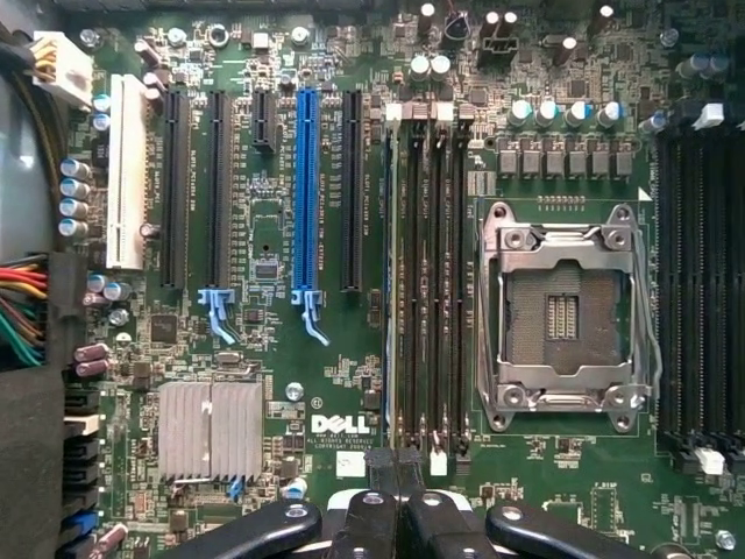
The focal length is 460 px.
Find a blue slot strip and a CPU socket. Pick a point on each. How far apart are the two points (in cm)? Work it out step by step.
Blue slot strip: pixel (306, 296), depth: about 19.8 cm
CPU socket: pixel (567, 344), depth: about 20.8 cm
Difference across the image: about 11.9 cm
Depth difference = 20.8 - 19.8 = 1.0 cm
Straight-line distance = sqrt(difference across the image^2 + depth difference^2) = sqrt(11.9^2 + 1.0^2) = 11.9 cm
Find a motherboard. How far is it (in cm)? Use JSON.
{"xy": [435, 230], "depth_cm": 21.2}
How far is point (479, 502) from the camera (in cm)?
21.0
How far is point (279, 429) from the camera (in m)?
0.21
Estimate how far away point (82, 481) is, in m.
0.20
